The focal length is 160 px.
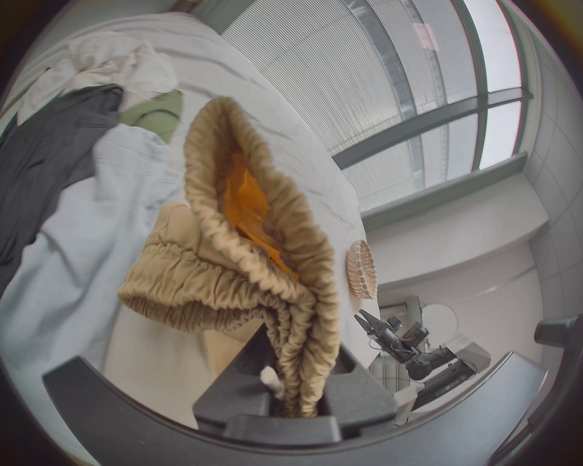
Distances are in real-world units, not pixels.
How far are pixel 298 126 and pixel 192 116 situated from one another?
2.176 ft

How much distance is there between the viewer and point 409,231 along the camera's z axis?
1673 millimetres

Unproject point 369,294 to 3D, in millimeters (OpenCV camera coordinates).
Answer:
(314, 244, 567)

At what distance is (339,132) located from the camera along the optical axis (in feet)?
3.715

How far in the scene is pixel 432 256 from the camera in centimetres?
143.7

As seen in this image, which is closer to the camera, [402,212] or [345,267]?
[345,267]

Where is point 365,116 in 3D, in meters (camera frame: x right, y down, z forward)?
(0.578, -0.917, 0.982)

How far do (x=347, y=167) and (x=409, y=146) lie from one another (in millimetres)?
616

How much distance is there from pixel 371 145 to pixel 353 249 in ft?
3.448

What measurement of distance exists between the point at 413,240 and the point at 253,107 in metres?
2.066

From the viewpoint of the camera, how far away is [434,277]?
1.543m

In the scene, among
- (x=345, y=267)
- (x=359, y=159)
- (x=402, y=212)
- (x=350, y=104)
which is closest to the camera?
(x=345, y=267)

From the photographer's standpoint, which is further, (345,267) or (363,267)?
(363,267)

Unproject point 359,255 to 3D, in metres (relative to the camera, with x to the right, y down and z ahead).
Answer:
(0.263, 0.087, 0.580)

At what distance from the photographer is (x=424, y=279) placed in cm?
160.3

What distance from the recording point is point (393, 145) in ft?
3.465

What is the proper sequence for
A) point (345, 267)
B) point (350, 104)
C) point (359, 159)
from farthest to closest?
point (359, 159) → point (350, 104) → point (345, 267)

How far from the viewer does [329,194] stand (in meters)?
0.759

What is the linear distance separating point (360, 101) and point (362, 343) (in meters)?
1.508

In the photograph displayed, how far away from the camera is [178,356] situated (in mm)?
135

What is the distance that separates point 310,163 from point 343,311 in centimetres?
62.7

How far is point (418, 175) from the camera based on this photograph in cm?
131.8

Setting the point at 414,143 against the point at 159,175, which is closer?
the point at 159,175
